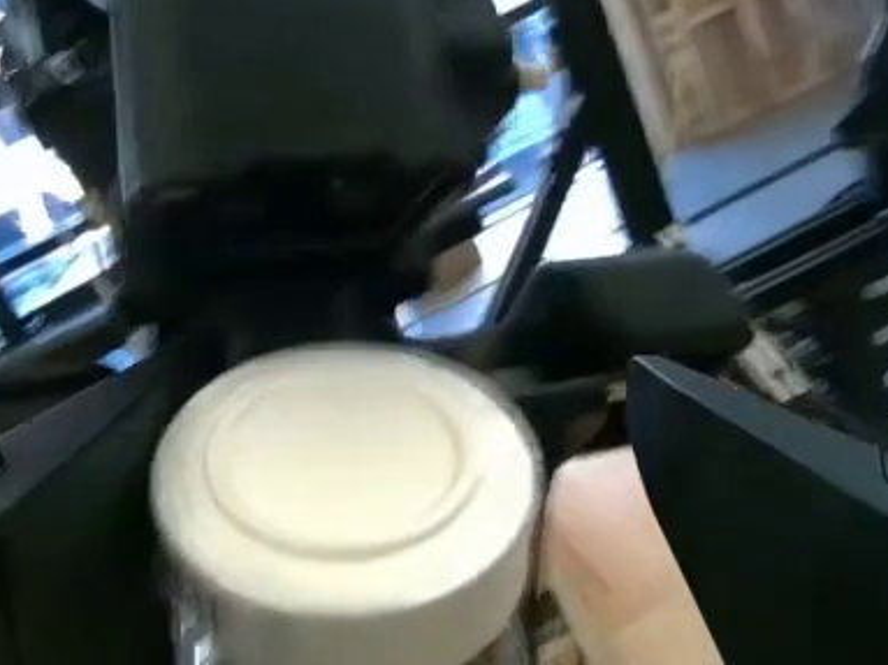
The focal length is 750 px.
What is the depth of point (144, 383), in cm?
9.2
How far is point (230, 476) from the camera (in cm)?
8.2
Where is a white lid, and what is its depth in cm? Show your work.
Pixel: (346, 490)
Edge pixels: (154, 505), (534, 505)
Size in pixels = 534 - 154 = 380 px
True size ≈ 4.1 cm
Depth = focal length * true size / size in pixels = 750 * 4.1 / 380 = 8.1 cm
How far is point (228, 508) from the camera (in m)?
0.079
